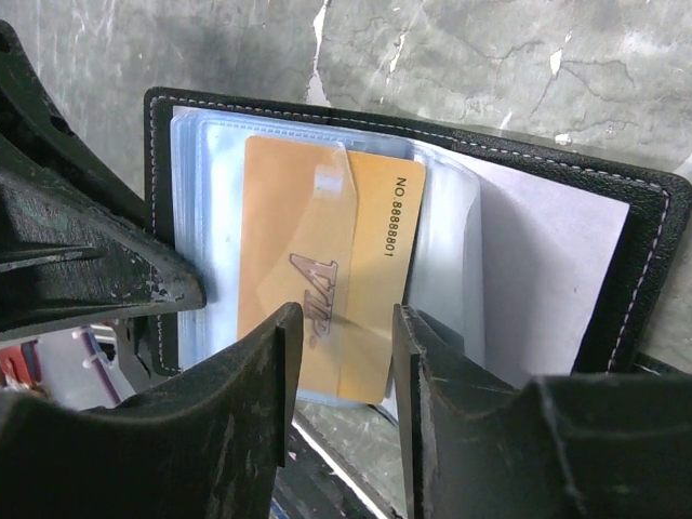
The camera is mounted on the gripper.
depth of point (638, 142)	97 millimeters.
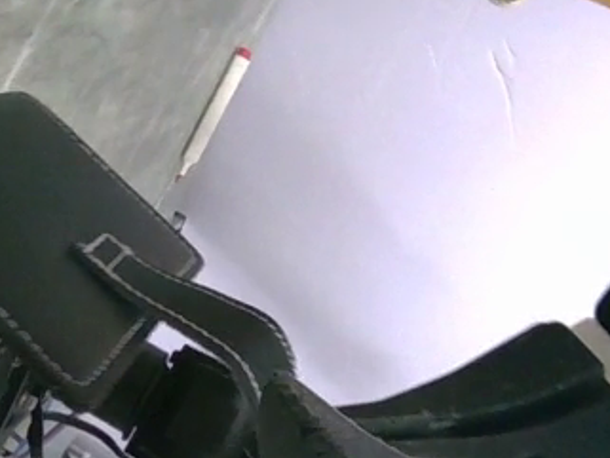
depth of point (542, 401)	256 millimeters.
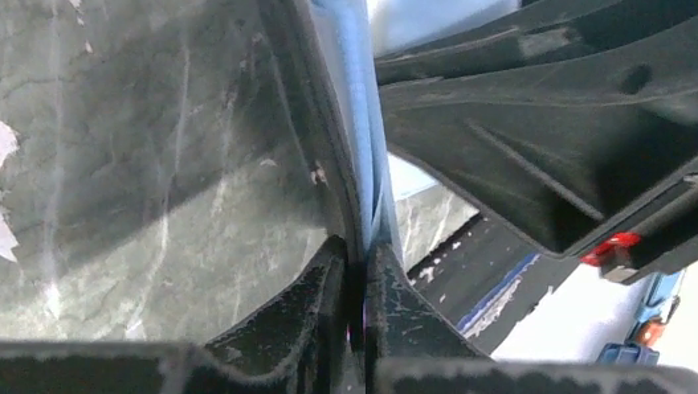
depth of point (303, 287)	108 millimeters.
